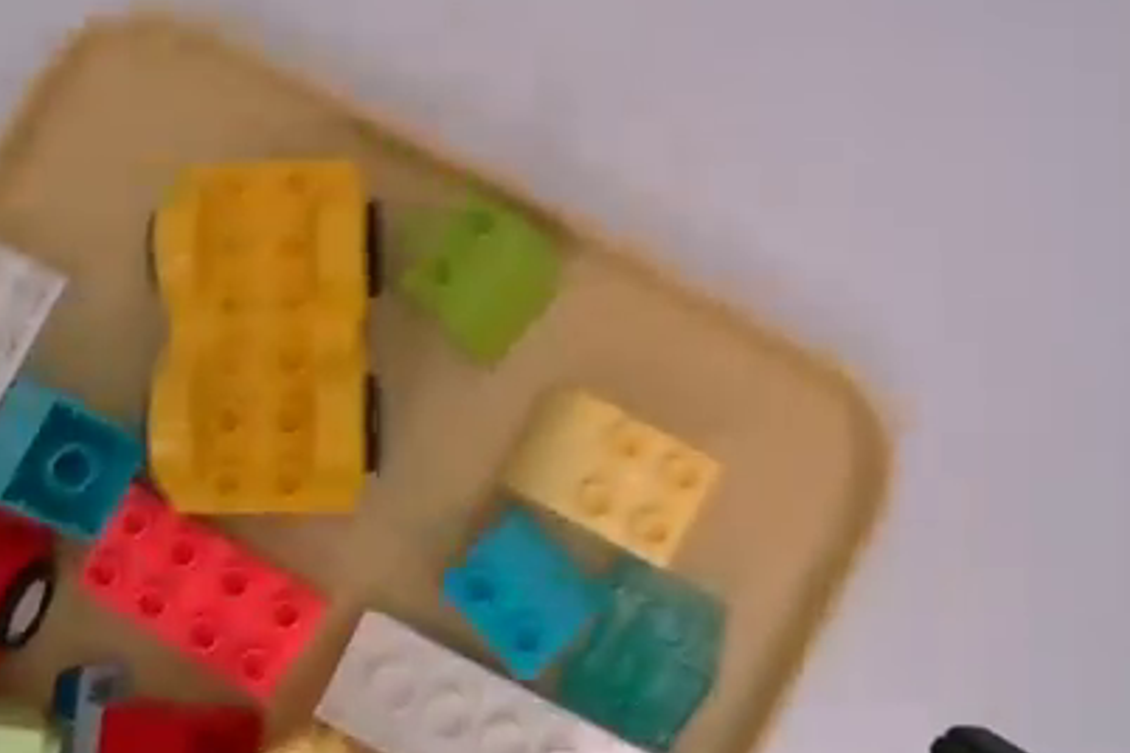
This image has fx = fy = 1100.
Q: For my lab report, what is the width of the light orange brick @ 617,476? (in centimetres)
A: Around 3 cm across.
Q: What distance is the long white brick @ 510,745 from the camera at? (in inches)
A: Maybe 11 in.
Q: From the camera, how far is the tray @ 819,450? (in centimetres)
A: Looks like 31 cm.
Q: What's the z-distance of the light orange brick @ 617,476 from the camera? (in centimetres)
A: About 29 cm.
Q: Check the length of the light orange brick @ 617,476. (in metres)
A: About 0.05 m.
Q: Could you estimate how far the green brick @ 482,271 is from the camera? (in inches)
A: Roughly 12 in from the viewpoint.
